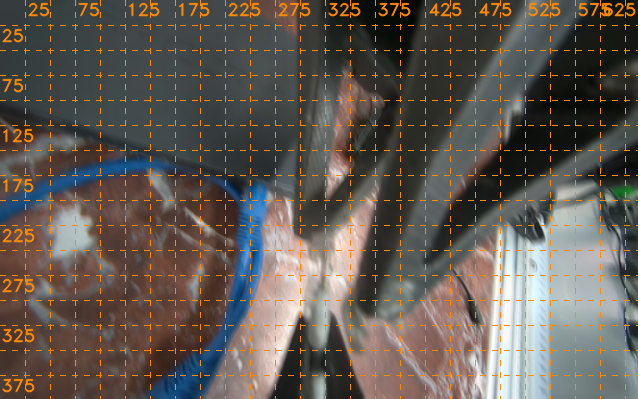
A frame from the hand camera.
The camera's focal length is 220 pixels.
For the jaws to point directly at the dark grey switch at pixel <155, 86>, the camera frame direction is up.
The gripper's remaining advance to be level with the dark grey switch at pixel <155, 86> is 5.6 cm.
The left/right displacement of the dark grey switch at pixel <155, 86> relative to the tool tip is 7.5 cm left.
